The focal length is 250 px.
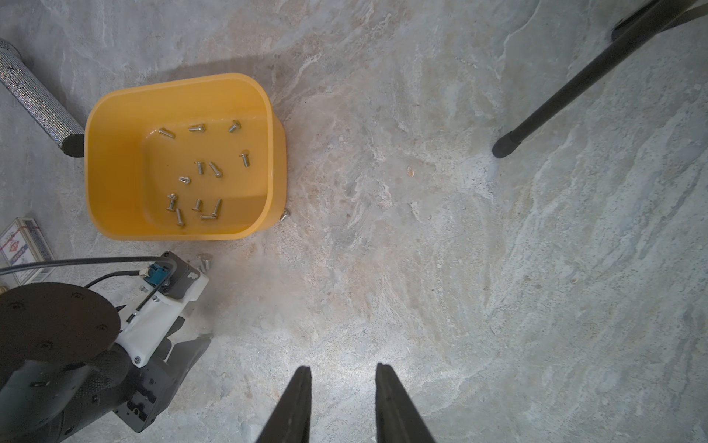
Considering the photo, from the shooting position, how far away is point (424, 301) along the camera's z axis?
11.52 inches

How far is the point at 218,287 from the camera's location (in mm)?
346

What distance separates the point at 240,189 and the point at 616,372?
46.9 cm

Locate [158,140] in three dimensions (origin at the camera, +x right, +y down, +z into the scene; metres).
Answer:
(-0.267, -0.127, 0.358)

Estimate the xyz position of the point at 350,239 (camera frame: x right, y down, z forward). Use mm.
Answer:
(9, 6, 309)

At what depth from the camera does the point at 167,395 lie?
0.823ft

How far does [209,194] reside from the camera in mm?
344

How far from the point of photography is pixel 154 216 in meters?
0.362

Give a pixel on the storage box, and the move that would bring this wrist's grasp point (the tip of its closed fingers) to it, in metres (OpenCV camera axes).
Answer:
(114, 161), offset (-0.306, -0.142, 0.237)

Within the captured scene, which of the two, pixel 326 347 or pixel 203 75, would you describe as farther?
pixel 203 75

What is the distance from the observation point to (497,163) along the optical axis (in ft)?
0.903

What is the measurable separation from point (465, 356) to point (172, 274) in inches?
12.85

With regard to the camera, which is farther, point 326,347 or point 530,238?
point 326,347

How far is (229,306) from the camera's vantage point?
0.343 meters

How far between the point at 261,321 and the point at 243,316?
0.026m

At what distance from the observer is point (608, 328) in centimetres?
25.8

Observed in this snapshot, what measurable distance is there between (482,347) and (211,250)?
0.361 m

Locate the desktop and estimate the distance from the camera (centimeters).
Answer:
[460, 268], 28.5 centimeters

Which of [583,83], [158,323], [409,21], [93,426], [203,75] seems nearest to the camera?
[583,83]
